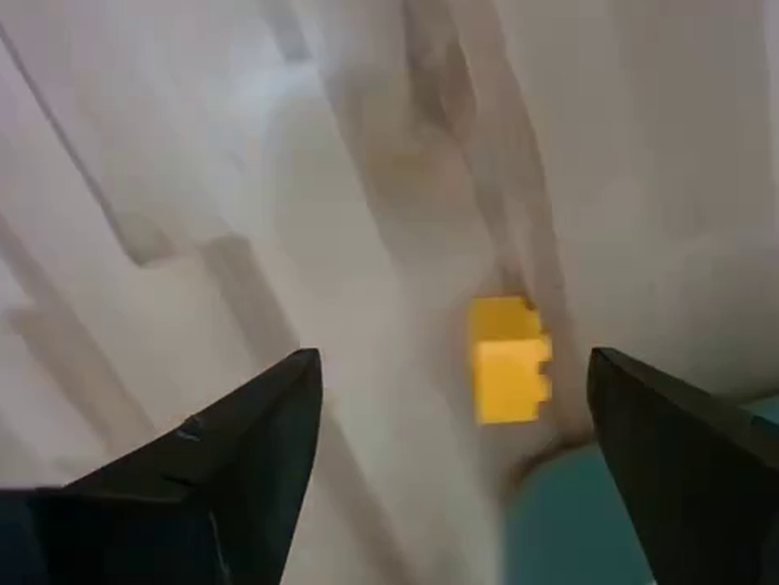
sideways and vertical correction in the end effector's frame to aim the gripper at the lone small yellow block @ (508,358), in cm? Right 1.8 centimetres; down 2.7 centimetres
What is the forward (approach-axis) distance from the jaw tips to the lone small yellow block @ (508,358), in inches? About 2.3 inches
